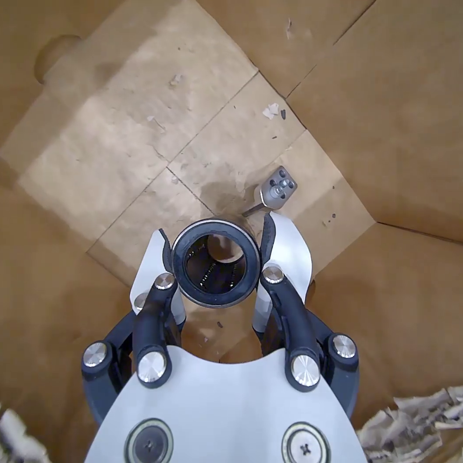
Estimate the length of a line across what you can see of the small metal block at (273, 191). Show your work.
Actual size ≈ 5.3 cm
Edges: (246, 216), (291, 177)
Size in the image = √((291 − 246)² + (216 − 177)²) = 60 px
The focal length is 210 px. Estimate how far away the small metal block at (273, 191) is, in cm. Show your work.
Depth = focal length × actual size / size in the image = 210 × 5.3 / 60 = 18.6 cm
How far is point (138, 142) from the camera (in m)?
0.177
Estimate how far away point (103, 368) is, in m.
0.062
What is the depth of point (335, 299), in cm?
17.8
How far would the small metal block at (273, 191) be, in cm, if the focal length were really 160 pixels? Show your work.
Depth = focal length × actual size / size in the image = 160 × 5.3 / 60 = 14.1 cm
